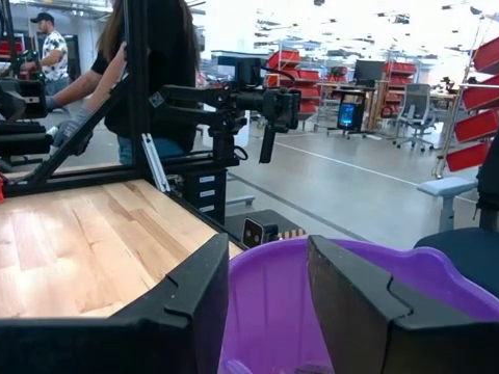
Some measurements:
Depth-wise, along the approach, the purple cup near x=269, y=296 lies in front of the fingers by 4.2 in.
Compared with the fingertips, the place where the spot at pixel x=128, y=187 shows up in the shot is higher.
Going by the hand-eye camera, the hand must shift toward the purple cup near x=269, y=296 down.
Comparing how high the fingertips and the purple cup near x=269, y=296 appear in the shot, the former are higher.
